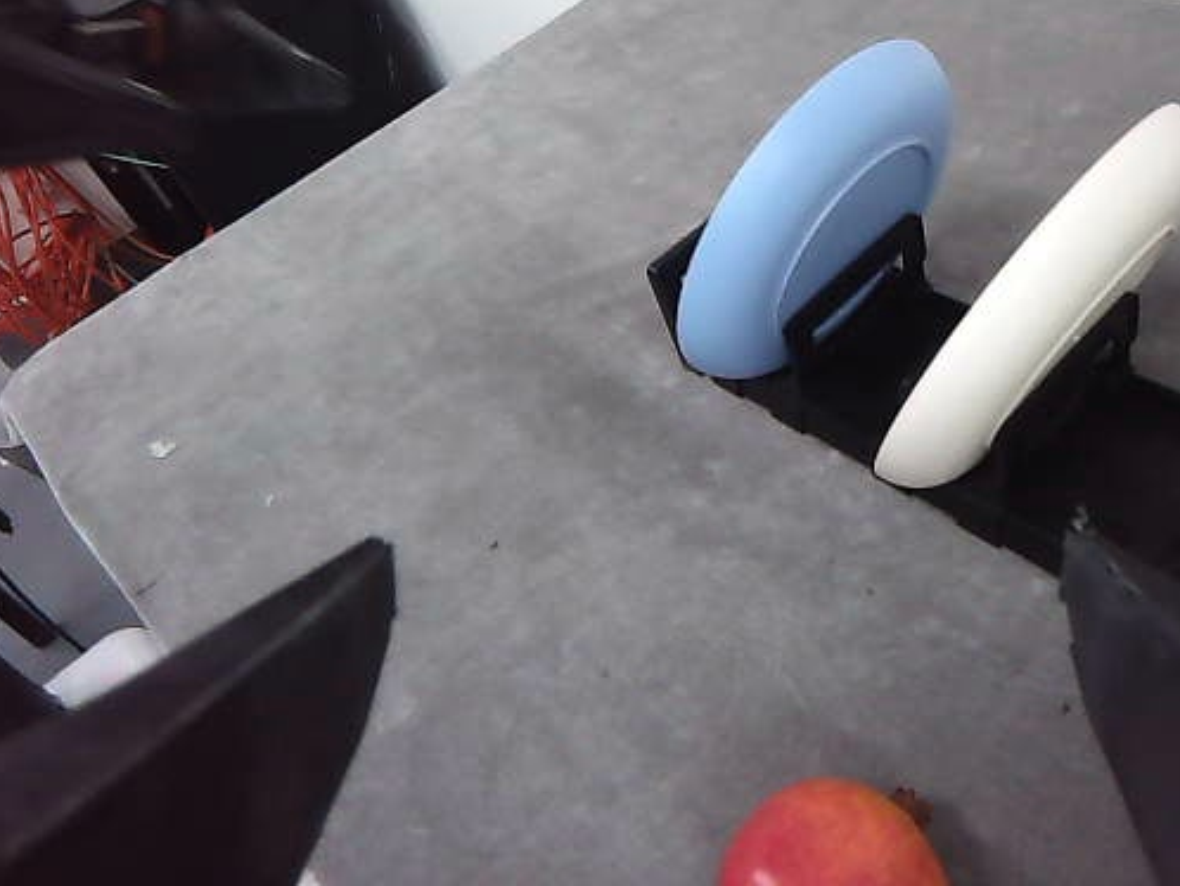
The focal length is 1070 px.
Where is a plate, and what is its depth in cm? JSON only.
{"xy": [851, 162], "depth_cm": 48.3}
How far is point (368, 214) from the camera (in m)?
0.871
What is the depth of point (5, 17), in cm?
30.7
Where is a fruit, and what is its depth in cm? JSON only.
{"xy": [825, 832], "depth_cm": 35.5}
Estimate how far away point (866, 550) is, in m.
0.516
